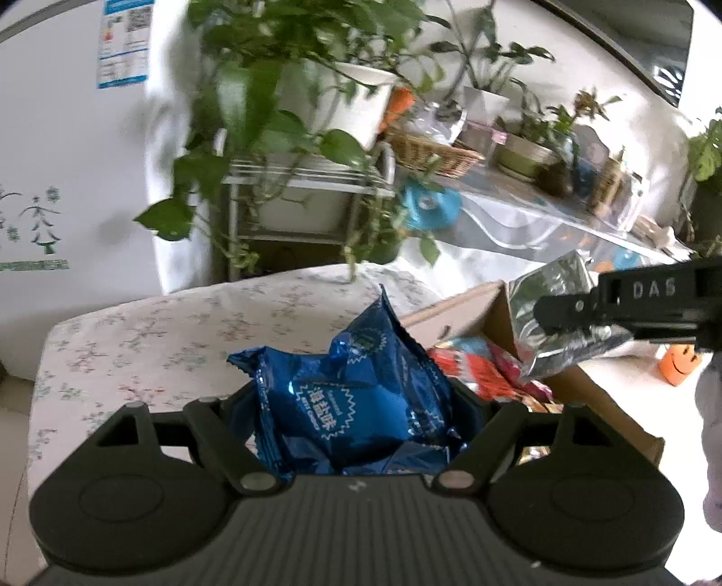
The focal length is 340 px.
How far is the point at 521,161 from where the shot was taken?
2.348 ft

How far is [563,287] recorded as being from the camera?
17.8cm

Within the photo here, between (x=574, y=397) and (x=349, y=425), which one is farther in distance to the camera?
(x=574, y=397)

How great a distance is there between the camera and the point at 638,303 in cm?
9.4

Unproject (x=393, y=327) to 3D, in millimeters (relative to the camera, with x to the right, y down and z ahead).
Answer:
(14, 10, 133)

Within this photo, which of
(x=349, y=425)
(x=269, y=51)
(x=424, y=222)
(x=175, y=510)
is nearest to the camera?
(x=175, y=510)

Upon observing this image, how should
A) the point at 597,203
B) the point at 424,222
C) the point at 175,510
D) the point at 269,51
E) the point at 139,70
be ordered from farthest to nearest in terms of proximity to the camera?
the point at 597,203
the point at 424,222
the point at 269,51
the point at 139,70
the point at 175,510

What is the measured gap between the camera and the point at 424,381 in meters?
0.117

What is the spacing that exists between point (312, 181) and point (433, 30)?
0.561m

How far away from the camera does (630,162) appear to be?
78.0 cm

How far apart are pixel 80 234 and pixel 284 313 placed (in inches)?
11.81

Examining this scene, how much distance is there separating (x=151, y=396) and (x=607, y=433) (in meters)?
0.349

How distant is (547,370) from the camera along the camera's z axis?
16.6cm

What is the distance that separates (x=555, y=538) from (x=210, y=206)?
693mm

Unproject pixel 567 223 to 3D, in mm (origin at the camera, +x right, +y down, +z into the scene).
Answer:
(422, -159, 567)

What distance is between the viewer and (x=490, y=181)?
2.100ft

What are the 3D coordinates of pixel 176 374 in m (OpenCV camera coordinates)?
(-0.189, 0.075, 0.310)

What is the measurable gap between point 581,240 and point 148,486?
77.6 centimetres

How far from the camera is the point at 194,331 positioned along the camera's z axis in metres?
0.366

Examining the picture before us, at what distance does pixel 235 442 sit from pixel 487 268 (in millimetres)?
626

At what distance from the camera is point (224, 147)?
39.3 centimetres

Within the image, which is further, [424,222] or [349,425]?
[424,222]
